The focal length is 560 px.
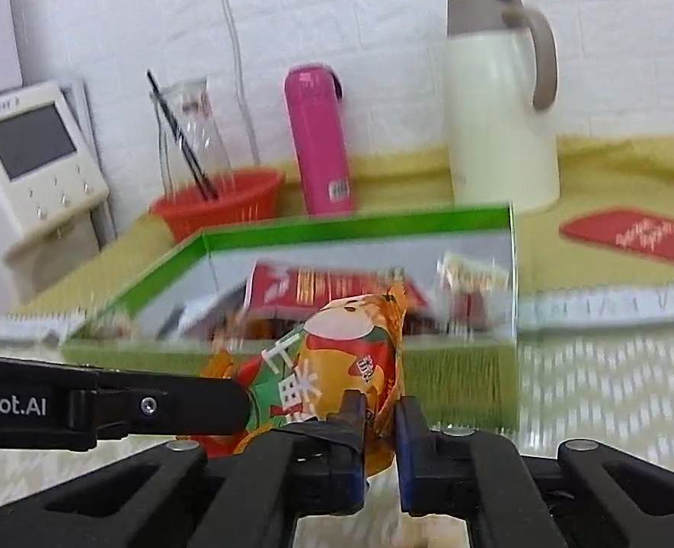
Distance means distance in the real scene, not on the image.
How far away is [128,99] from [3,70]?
0.733 feet

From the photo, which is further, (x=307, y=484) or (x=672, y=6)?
(x=672, y=6)

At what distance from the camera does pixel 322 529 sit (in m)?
0.248

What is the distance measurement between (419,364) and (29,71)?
3.106 ft

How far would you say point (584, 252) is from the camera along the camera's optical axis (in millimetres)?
486

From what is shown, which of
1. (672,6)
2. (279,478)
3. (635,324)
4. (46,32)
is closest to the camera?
(279,478)

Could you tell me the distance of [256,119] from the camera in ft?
2.612

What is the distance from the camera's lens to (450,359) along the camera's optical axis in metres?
0.256

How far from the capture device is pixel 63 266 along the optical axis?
32.92 inches

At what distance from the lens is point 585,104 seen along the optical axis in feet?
2.163

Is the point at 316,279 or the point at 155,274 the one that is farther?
the point at 155,274

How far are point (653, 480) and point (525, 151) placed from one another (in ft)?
1.876

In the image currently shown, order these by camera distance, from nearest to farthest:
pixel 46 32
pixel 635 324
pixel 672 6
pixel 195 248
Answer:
pixel 635 324
pixel 195 248
pixel 672 6
pixel 46 32

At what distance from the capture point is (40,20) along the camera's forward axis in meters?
0.824

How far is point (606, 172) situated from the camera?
654 millimetres

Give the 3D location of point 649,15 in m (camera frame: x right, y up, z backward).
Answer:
(0.392, 0.331, -0.586)

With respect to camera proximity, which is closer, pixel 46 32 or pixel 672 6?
pixel 672 6

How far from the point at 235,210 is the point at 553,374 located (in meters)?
0.452

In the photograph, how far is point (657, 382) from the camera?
0.290m

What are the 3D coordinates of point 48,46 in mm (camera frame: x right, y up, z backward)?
(-510, 391, -840)

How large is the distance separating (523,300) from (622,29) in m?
0.439

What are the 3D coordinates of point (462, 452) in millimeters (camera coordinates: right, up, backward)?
(21, -30, -91)

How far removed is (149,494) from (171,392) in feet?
0.179
